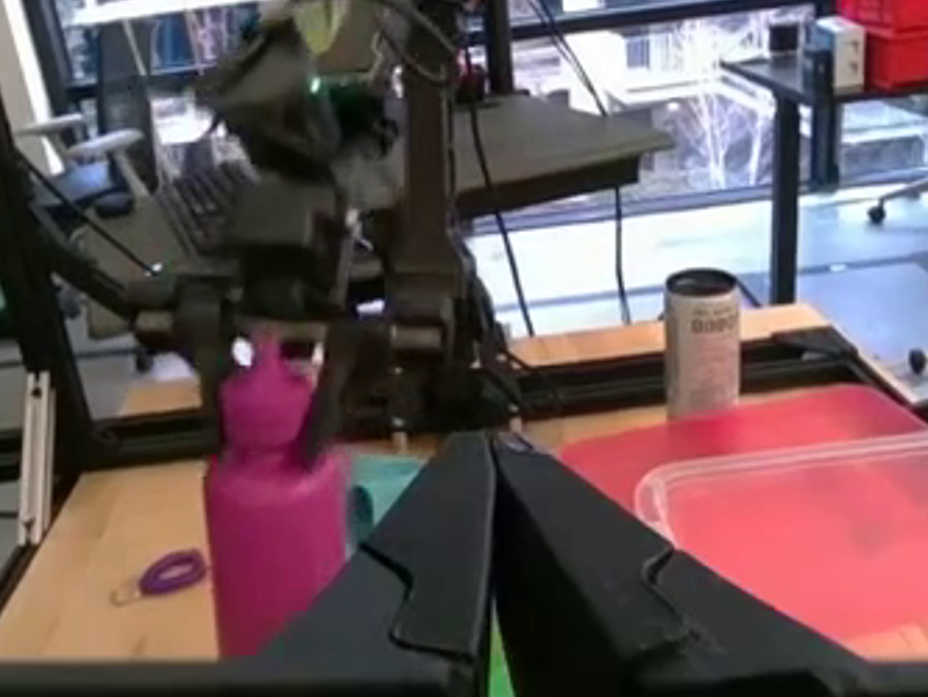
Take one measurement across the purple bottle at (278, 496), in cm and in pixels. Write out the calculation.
Real size ≈ 7.2 cm
Opposite edges: (204, 496), (344, 496)
Size in pixels = 344 − 204 = 140 px
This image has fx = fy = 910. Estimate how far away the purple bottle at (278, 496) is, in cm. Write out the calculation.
Distance from the camera = focal length × real size / size in pixels = 910 × 7.2 / 140 = 46.8 cm
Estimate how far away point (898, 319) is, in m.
2.810
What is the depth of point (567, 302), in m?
3.190
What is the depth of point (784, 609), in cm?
52.2
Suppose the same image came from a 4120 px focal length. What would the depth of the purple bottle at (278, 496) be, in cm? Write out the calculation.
Distance from the camera = focal length × real size / size in pixels = 4120 × 7.2 / 140 = 211.9 cm
